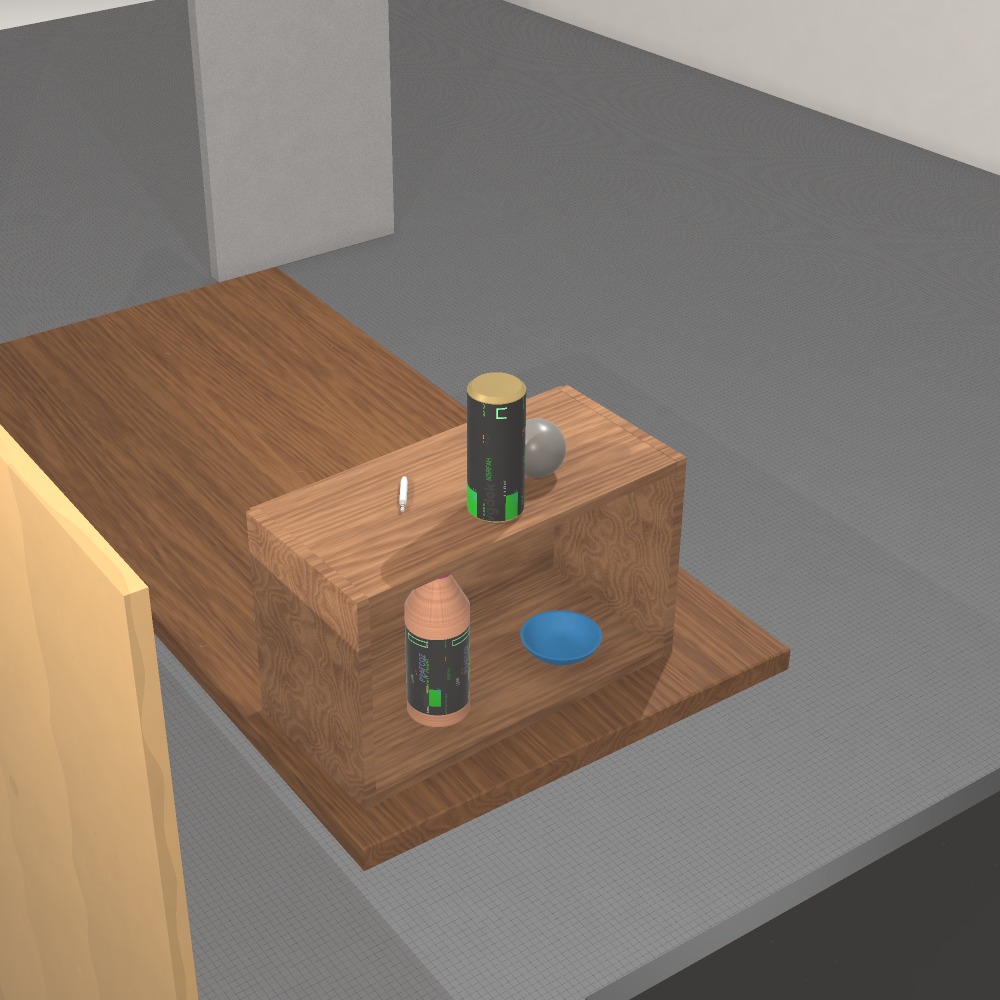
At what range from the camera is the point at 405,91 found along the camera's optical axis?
5.524 m

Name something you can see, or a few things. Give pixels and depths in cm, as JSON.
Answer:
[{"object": "bowl", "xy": [561, 637], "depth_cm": 188.9}, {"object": "bottle", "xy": [437, 653], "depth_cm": 172.4}]

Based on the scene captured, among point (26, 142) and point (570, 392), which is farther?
point (26, 142)

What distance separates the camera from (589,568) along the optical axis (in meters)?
1.944

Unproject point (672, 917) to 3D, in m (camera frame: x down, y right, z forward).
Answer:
(0.618, 0.255, 2.679)

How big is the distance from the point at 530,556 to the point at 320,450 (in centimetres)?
38.5

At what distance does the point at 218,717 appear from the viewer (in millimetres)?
3052

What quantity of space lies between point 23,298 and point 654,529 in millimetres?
2880

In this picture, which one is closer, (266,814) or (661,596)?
(661,596)

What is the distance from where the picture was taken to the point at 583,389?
3.996 metres

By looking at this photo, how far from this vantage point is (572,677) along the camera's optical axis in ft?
6.038

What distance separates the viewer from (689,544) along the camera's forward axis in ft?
11.464

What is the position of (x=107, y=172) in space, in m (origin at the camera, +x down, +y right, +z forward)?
(-0.903, -1.082, 4.985)

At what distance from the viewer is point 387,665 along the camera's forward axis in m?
1.854

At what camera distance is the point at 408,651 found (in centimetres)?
174.3

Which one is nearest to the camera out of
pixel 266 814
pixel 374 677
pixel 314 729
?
pixel 314 729

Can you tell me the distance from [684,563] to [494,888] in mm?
926

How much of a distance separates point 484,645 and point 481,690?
0.074 meters
